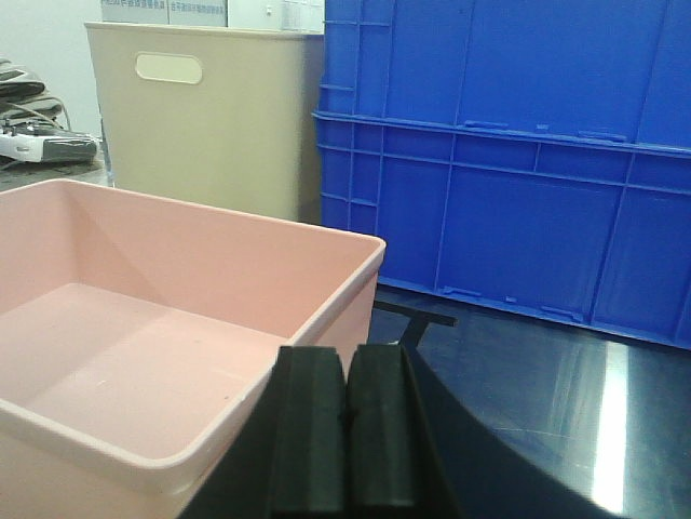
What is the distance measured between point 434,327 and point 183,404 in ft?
0.730

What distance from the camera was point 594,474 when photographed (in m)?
0.325

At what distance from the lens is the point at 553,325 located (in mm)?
487

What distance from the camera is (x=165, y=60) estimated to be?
51.5 cm

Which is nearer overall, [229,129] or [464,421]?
[464,421]

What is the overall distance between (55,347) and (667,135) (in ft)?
1.619

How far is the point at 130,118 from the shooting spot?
22.08 inches

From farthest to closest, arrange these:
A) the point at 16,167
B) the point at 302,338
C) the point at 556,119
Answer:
the point at 16,167 → the point at 556,119 → the point at 302,338

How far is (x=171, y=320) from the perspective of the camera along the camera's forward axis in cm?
45.5

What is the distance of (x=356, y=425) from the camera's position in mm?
86

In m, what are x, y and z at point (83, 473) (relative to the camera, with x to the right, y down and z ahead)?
(-0.098, 0.088, 0.204)

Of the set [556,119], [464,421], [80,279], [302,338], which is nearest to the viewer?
[464,421]

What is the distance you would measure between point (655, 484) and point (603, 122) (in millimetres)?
263

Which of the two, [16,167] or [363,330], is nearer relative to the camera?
[363,330]

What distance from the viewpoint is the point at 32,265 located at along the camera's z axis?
18.69 inches

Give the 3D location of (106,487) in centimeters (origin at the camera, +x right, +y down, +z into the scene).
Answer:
(-8.8, 9.2, 20.2)

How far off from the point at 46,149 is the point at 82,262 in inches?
17.98

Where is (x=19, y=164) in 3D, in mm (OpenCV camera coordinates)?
(-524, -124, 881)

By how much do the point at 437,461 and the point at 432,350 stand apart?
0.376 m

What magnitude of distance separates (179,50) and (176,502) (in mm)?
420

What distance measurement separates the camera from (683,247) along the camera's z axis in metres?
0.431

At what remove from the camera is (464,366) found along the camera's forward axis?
16.62 inches

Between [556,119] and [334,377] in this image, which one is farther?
[556,119]
